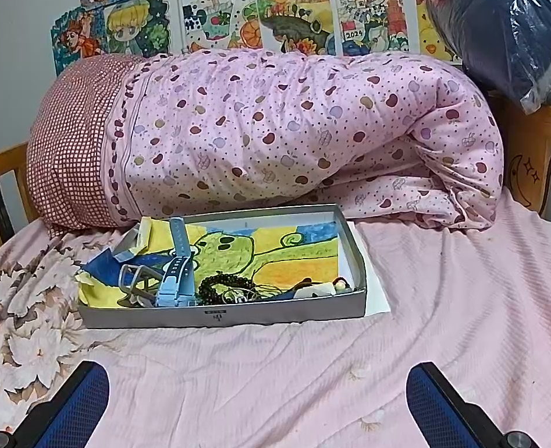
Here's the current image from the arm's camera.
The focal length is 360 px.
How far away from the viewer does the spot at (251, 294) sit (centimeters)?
43.0
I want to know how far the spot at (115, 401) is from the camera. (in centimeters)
28.3
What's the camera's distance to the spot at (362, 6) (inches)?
44.1
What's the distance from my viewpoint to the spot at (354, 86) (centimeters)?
51.2
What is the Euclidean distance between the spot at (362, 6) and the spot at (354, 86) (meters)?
0.876
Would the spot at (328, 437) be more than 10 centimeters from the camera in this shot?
yes
